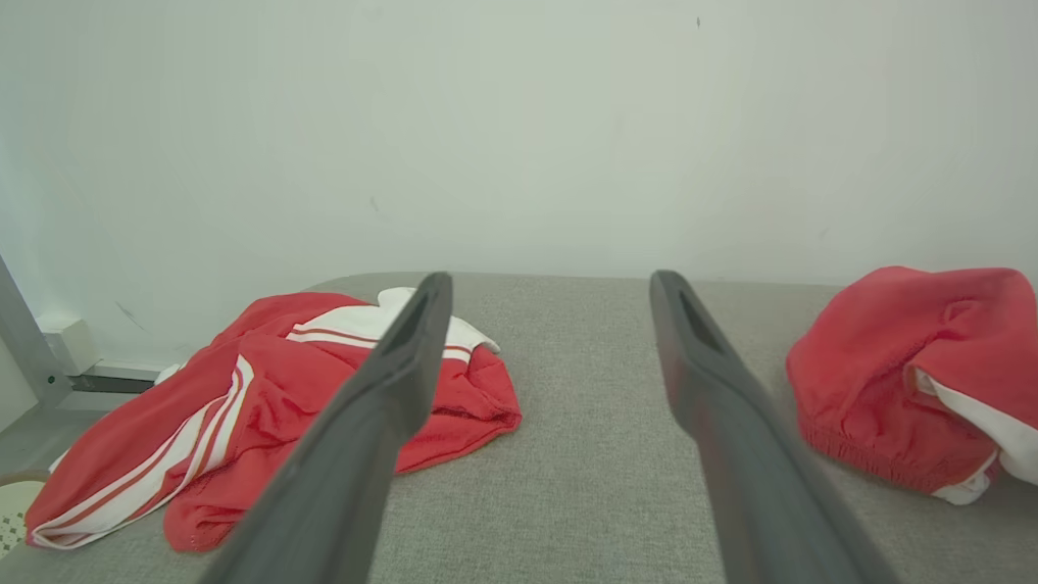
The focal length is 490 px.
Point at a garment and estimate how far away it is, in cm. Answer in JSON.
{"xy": [954, 376], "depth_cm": 21.8}
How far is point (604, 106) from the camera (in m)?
0.58
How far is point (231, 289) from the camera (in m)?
0.73
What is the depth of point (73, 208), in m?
0.70
